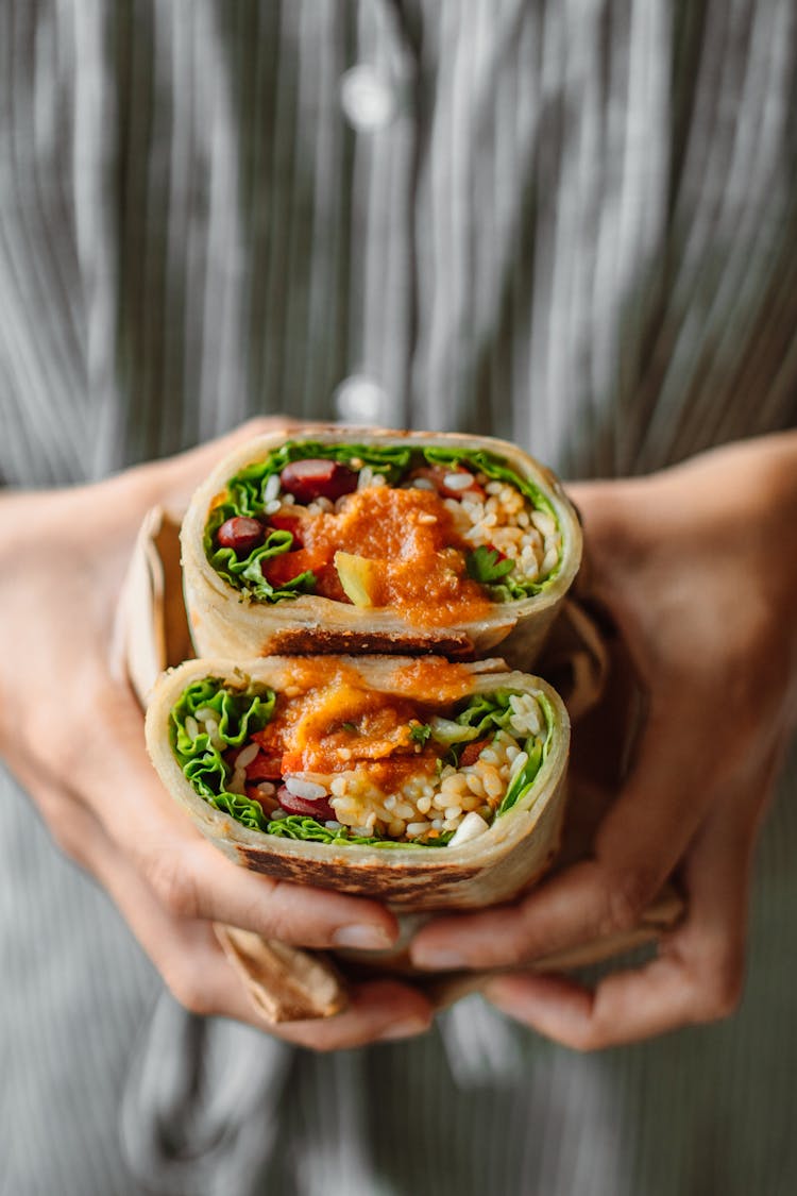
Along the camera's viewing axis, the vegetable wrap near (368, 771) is 365 mm out.
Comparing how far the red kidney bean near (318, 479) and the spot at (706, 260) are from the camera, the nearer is the red kidney bean near (318, 479).
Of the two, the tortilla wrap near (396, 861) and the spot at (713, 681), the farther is the spot at (713, 681).
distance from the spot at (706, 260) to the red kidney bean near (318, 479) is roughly 175 mm
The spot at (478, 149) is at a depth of 492 mm.
